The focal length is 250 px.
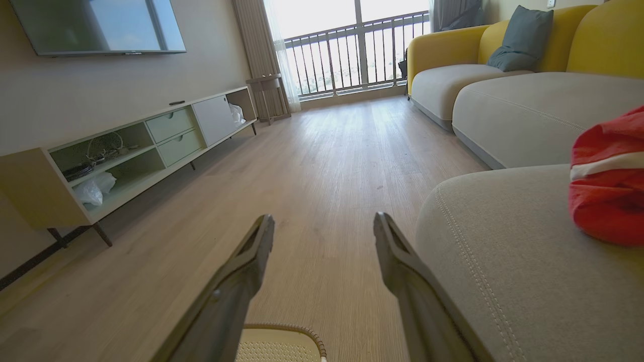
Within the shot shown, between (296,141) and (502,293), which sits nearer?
(502,293)

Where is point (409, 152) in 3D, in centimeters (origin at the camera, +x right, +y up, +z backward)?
(55.1, 17.1, -154.3)

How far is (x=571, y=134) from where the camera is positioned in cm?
63.4

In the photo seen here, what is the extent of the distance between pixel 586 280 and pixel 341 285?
23.14 inches

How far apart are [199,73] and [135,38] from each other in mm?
730

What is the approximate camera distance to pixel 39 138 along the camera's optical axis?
47.28 inches

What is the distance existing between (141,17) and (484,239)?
243.5cm

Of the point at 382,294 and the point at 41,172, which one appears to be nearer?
the point at 382,294

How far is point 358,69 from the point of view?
11.351ft

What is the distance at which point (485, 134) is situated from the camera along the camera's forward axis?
1.103 meters

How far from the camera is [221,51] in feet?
9.148

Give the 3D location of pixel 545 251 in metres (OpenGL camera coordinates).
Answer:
(0.248, -0.079, -0.267)

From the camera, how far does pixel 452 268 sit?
13.49 inches

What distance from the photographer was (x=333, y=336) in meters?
0.602

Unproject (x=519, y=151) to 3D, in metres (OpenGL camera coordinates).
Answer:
(0.704, 0.102, -0.867)

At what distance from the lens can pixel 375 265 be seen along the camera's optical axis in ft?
2.566

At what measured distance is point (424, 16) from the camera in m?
3.078

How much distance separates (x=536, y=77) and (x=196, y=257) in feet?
5.577

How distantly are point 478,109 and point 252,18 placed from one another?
3024mm

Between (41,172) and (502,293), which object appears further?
(41,172)

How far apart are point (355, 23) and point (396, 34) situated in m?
0.557

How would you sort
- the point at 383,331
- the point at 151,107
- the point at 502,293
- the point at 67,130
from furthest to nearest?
1. the point at 151,107
2. the point at 67,130
3. the point at 383,331
4. the point at 502,293

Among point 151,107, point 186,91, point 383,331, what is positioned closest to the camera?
point 383,331
